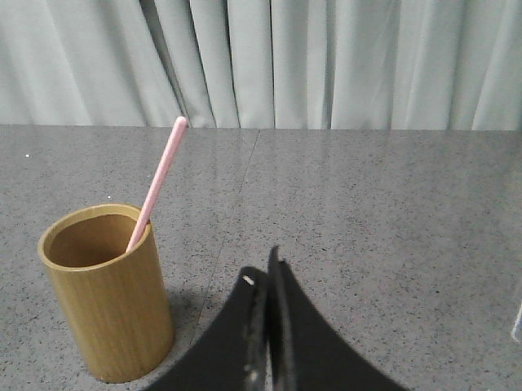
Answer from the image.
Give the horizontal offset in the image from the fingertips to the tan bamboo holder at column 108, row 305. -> left by 4.4 inches
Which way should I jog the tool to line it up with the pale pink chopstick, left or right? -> left
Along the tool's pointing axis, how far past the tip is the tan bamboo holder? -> ~5.8 inches
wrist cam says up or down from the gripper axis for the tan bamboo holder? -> down
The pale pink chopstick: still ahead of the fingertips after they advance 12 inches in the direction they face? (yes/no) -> no
